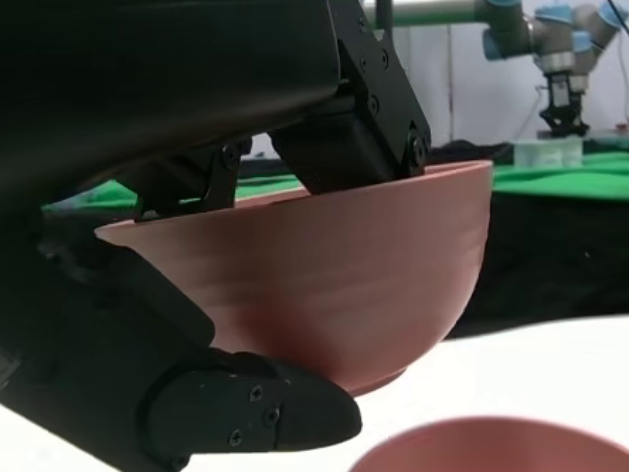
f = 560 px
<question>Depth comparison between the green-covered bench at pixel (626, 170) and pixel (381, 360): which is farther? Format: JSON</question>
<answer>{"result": "green-covered bench at pixel (626, 170)"}</answer>
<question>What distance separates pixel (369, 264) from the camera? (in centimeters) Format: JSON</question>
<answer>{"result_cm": 12.0}</answer>
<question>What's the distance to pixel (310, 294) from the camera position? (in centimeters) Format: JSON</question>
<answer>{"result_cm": 12.0}</answer>
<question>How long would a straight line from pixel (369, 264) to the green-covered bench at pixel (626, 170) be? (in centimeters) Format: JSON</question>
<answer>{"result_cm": 89.3}</answer>
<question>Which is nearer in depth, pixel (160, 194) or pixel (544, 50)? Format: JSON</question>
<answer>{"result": "pixel (160, 194)"}</answer>
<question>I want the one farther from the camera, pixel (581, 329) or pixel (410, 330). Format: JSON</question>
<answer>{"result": "pixel (581, 329)"}</answer>
